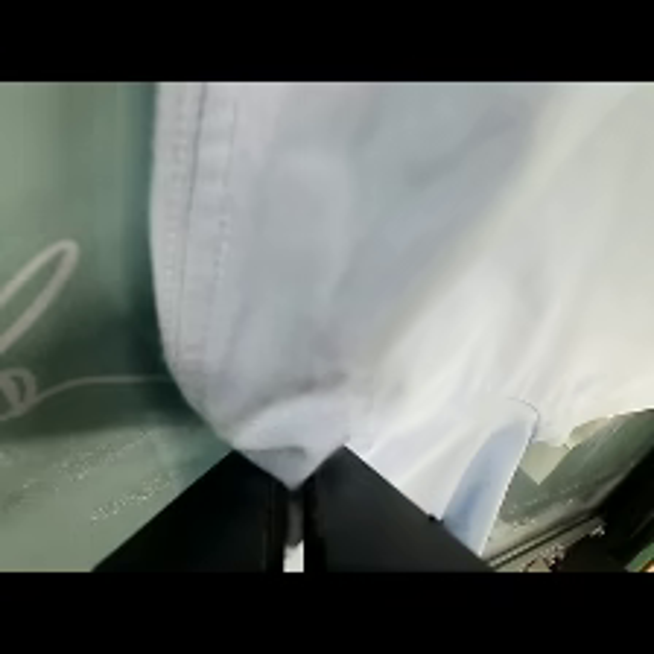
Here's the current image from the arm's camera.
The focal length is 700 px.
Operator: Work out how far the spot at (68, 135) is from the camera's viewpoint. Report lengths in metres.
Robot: 0.090 meters
